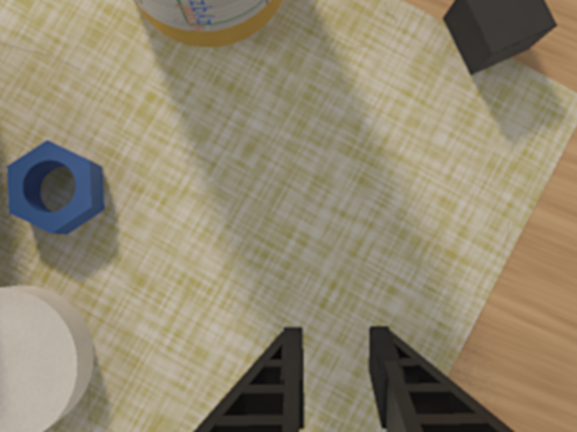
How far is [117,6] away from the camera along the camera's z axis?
202mm

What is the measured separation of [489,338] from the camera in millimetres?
196

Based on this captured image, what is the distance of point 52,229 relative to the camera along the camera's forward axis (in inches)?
7.21

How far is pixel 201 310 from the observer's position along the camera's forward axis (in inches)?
7.70

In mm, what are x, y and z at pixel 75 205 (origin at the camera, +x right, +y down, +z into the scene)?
(-66, -3, 184)

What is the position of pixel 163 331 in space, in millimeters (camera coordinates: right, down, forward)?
(-41, 38, 195)

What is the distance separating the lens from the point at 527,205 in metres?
0.198

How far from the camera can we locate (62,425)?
0.633 ft

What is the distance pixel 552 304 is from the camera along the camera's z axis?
197 millimetres

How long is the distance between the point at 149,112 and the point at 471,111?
110 millimetres

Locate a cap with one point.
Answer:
(5,364)

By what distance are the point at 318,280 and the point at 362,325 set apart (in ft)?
0.068

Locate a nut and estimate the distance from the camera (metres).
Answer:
[31, 182], 0.190 metres

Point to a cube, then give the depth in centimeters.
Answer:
(498, 18), 17.9 centimeters

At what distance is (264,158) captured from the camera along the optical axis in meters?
0.199
